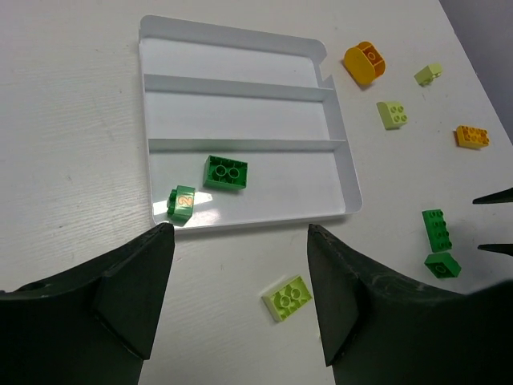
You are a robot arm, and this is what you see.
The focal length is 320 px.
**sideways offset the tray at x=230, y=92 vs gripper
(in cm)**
left 2.4 cm

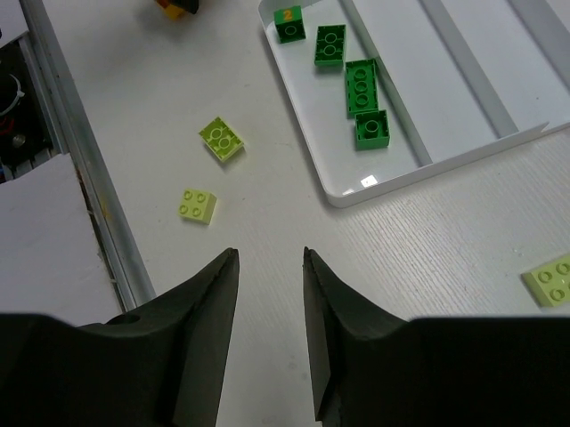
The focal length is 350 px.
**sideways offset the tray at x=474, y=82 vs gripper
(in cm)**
right 20.0 cm

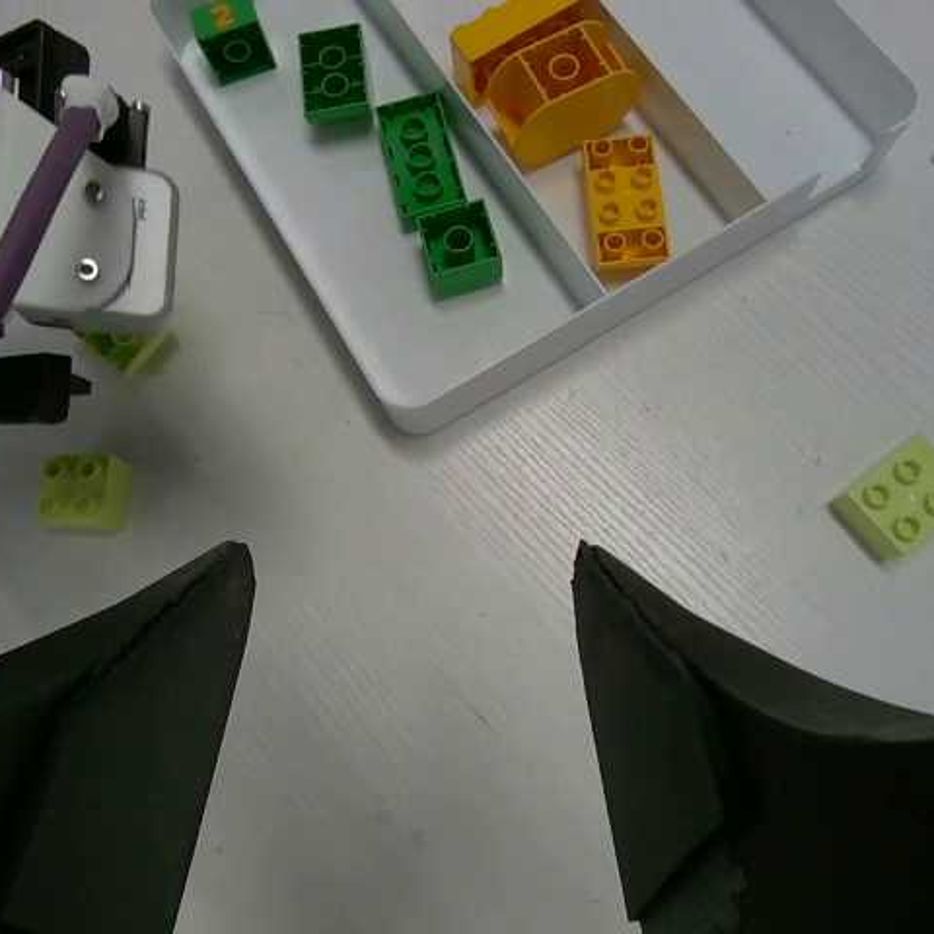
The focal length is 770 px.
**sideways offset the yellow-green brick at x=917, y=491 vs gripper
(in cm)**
right 19.0 cm

